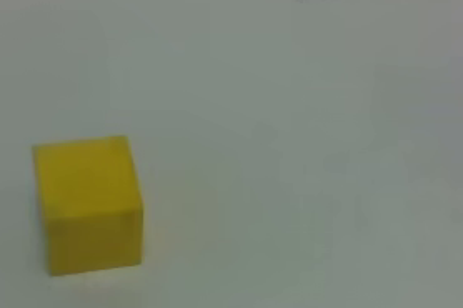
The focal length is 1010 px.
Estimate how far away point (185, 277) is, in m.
0.43
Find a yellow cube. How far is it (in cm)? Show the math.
Pixel: (87, 177)
Edge pixels: (83, 140), (98, 268)
Span in the image = sqrt((98 - 83)^2 + (268 - 140)^2) = 129 px
Actual span ≈ 5.5 cm
Depth = focal length * actual span / span in the image = 1010 * 5.5 / 129 = 43.1 cm
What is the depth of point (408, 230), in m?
0.45
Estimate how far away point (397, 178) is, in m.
0.47
